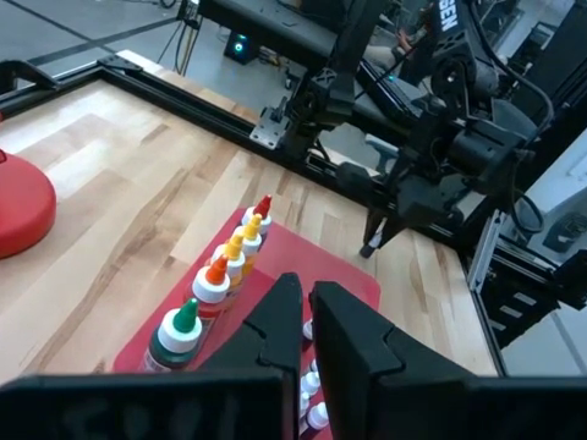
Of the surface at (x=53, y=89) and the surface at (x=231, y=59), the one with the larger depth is the surface at (x=231, y=59).
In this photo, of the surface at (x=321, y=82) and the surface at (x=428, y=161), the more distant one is the surface at (x=321, y=82).
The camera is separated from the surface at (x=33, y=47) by 253.5cm.
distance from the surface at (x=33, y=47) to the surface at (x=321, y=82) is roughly 276.9cm
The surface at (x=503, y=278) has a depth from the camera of 77.2cm.
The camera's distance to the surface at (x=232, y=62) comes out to 363.9cm.
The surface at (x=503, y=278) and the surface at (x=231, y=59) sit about 352.6cm from each other.
